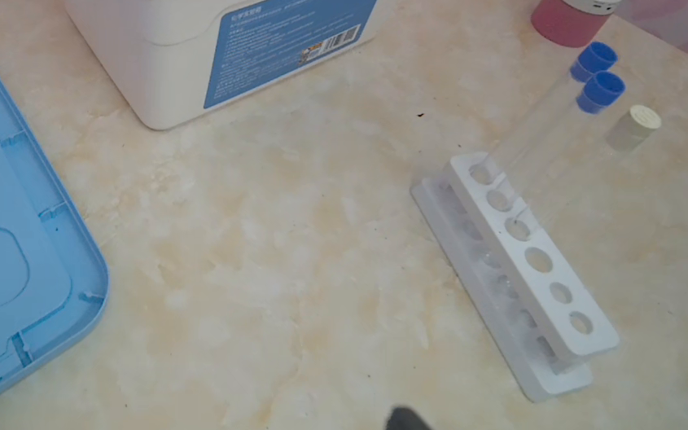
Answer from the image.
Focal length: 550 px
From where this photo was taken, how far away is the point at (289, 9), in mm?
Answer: 414
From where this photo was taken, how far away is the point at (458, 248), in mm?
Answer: 453
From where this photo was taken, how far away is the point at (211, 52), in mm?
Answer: 386
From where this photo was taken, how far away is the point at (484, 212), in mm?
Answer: 428
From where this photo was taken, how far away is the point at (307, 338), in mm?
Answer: 389
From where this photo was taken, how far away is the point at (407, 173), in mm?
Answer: 496
